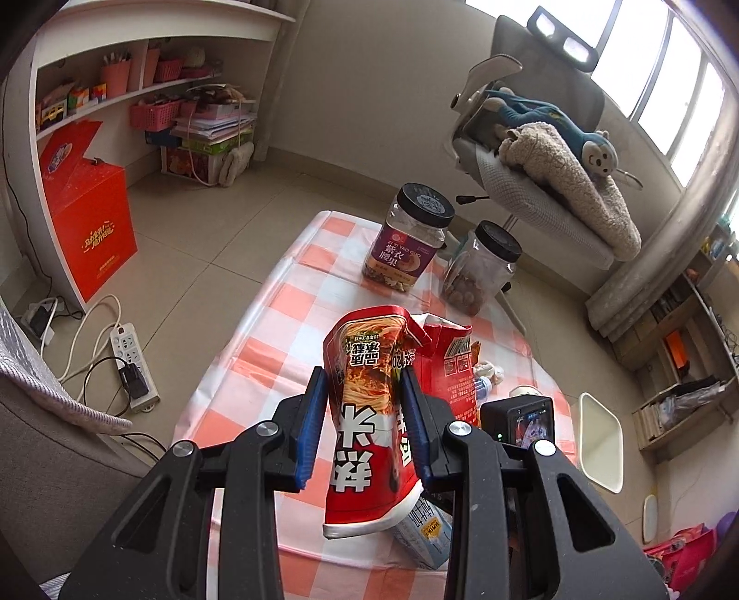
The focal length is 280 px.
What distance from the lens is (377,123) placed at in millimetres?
1050

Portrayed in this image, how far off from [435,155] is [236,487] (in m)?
1.319

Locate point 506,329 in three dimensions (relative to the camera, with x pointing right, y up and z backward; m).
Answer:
(0.297, -0.050, -0.538)

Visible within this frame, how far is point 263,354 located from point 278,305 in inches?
3.30

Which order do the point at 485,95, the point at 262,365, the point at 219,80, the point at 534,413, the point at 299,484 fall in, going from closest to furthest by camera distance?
the point at 299,484 < the point at 534,413 < the point at 262,365 < the point at 485,95 < the point at 219,80

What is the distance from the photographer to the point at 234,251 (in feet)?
2.636

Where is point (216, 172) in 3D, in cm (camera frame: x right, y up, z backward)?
(-60.0, 54.2, -95.5)

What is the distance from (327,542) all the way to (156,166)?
147.0 centimetres

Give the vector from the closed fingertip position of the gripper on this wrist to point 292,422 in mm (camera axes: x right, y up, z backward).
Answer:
(-22, -2, 47)

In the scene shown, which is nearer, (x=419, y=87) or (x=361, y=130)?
(x=419, y=87)

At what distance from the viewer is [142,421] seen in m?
0.413

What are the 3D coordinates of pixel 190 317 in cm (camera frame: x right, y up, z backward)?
(-43.1, -3.0, -61.3)

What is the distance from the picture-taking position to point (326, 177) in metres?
1.266

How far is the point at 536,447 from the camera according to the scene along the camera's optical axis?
0.209ft

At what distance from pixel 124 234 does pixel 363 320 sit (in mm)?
847

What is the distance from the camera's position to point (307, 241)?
514 millimetres

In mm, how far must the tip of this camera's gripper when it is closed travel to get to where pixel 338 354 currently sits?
25

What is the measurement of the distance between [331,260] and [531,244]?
1262 mm

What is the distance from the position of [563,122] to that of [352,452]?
2.556 feet

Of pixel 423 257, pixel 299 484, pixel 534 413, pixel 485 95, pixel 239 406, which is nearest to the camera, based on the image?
pixel 299 484

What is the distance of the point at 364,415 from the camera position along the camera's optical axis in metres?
0.096

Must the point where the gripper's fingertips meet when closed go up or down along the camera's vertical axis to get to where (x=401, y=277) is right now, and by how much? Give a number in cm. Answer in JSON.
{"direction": "up", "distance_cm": 8.3}

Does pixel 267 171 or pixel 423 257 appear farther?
pixel 267 171

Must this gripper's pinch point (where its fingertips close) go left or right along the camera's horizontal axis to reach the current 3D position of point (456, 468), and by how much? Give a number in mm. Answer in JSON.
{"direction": "right", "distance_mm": 25}

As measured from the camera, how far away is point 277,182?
114.3 cm

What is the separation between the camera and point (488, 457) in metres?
0.062

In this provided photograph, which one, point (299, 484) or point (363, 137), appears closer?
point (299, 484)
